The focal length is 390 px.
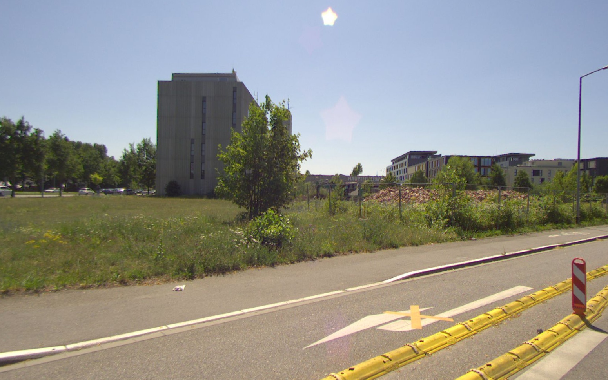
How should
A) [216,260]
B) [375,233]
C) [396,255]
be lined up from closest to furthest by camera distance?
[216,260] → [396,255] → [375,233]

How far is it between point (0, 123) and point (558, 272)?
6389cm

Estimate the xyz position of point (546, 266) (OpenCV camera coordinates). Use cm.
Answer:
(556, 169, 882)

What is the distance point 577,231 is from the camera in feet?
58.9

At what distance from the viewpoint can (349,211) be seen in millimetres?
21453

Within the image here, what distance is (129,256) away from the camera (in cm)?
803

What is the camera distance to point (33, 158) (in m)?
56.1

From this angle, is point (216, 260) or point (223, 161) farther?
point (223, 161)

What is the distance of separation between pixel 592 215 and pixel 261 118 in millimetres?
22627

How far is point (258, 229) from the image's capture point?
30.6ft

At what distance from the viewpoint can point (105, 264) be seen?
6935mm

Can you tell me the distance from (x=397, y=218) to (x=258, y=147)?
7.05 m

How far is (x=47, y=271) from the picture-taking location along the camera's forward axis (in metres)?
6.35

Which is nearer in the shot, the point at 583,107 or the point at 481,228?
the point at 481,228

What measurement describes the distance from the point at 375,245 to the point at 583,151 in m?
18.6

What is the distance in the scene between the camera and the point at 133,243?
8.29 metres

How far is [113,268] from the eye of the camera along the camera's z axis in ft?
22.2

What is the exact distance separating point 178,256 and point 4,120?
5950 centimetres

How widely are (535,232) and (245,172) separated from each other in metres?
12.7

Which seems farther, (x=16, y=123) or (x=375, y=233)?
(x=16, y=123)

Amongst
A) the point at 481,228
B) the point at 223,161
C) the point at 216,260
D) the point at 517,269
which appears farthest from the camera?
the point at 223,161

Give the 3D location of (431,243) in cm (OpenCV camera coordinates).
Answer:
(389, 158, 1178)

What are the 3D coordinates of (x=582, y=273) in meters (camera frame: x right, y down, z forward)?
(5.39, 1.56, 7.43)
